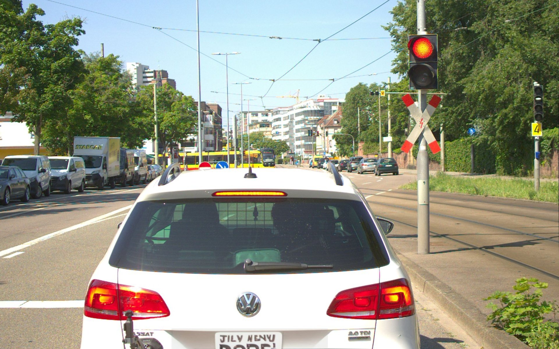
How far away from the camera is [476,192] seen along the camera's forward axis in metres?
34.6

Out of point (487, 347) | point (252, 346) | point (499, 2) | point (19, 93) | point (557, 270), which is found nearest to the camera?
point (252, 346)

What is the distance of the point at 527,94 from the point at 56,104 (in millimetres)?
24868

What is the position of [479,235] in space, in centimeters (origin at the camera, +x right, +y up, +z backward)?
(348, -111, -1725)

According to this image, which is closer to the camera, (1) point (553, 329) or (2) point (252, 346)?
(2) point (252, 346)

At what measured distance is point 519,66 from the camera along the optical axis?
52077 mm

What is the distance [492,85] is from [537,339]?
45.8 meters

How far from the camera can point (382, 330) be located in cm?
465

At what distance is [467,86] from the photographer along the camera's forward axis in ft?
202

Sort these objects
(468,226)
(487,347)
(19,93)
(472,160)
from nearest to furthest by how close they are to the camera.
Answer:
1. (487,347)
2. (468,226)
3. (19,93)
4. (472,160)

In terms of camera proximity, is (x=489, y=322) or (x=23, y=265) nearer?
(x=489, y=322)

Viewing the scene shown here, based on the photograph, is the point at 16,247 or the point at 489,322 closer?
the point at 489,322

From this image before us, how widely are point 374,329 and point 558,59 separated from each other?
4963 cm

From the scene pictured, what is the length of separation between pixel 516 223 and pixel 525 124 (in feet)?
112

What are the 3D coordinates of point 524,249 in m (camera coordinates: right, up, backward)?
(3.61, -1.14, -14.58)

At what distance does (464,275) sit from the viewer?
11372mm

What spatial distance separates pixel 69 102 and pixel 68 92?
1.75ft

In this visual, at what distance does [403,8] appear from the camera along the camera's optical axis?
59.6 meters

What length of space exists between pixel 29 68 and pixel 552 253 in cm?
3658

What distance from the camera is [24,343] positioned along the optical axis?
810 cm

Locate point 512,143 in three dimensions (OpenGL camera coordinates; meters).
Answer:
(12.92, 1.48, -54.78)

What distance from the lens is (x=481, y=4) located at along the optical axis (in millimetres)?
61016

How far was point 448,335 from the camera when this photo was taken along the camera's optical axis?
8442 millimetres
